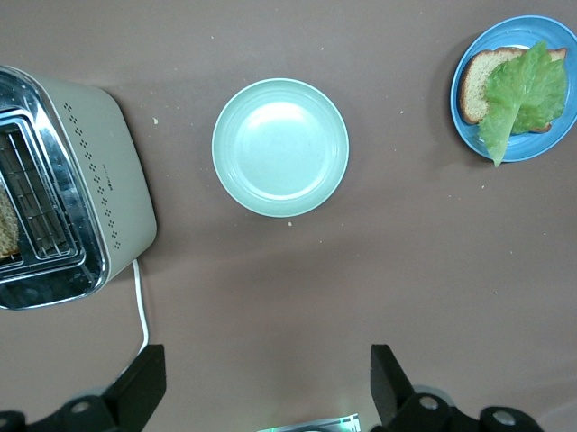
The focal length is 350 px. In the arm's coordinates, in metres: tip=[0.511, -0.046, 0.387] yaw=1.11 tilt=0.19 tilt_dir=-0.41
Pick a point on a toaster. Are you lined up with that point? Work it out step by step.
Toaster: at (73, 182)
Going straight down, the gripper lands at: (281, 191)
Gap right in the image ≈ -0.209 m
Gap up in the image ≈ 0.050 m
Image right, in the arm's axes = (cos(yaw), sin(yaw)) = (cos(1.11), sin(1.11)) = (0.445, 0.896)
Image up, in the arm's axes = (-sin(yaw), cos(yaw)) = (-0.896, 0.445)
Move = gap right × image right + gap up × image up = -0.209 × (0.445, 0.896) + 0.050 × (-0.896, 0.445) = (-0.138, -0.165) m
Target = tip + move = (0.511, -0.046) + (-0.138, -0.165) = (0.373, -0.211) m
Distance to move = √((-0.138)² + (-0.165)²) = 0.215 m
Lined up (within 0.02 m)? 0.215 ≥ 0.02, so no
